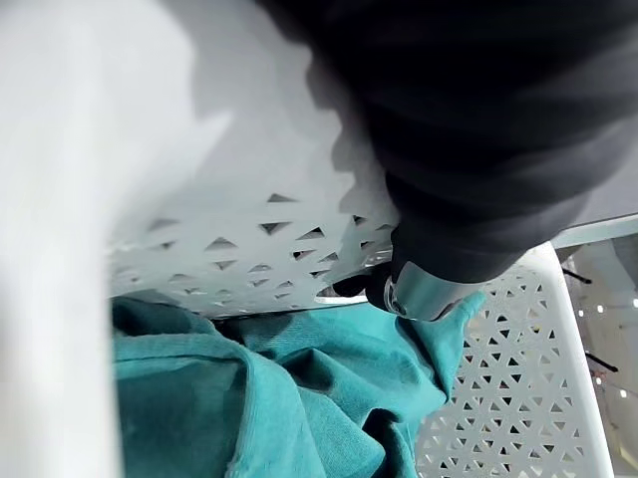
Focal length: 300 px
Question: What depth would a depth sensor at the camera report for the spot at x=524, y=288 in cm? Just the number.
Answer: 20.5

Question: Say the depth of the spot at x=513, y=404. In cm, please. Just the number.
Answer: 20.2

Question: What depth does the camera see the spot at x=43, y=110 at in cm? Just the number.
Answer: 3.9

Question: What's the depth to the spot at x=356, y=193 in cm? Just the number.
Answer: 6.7

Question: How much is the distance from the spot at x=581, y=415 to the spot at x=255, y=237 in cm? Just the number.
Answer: 22.9

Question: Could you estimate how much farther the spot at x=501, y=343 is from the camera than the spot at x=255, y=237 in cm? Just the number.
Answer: 13.7

